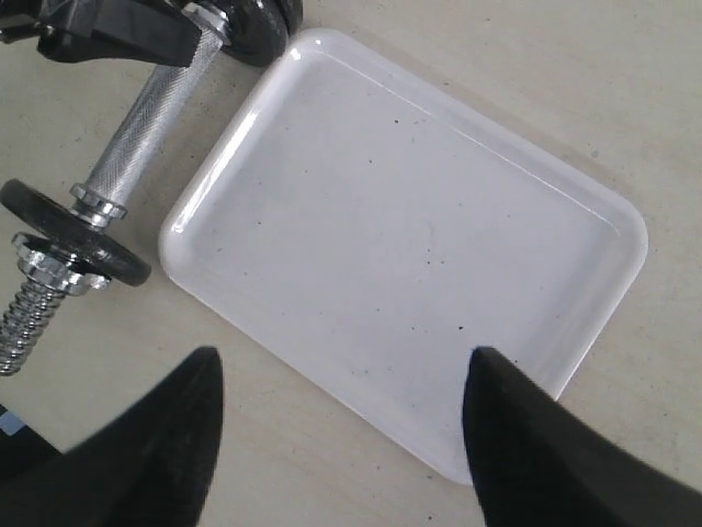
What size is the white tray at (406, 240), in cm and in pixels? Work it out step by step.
Physical span ≈ 27.0 cm
Opposite edges: (228, 128), (577, 367)
Span in pixels = √((577 − 228)² + (367 − 128)²) = 423 px
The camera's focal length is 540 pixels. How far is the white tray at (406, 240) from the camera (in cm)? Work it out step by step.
Distance from the camera = focal length × physical span ÷ span in pixels = 540 × 27.0 ÷ 423 = 34.5 cm
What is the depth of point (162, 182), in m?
0.37
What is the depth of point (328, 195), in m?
0.36
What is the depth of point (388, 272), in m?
0.35
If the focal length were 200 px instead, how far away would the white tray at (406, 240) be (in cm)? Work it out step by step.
Distance from the camera = focal length × physical span ÷ span in pixels = 200 × 27.0 ÷ 423 = 12.8 cm
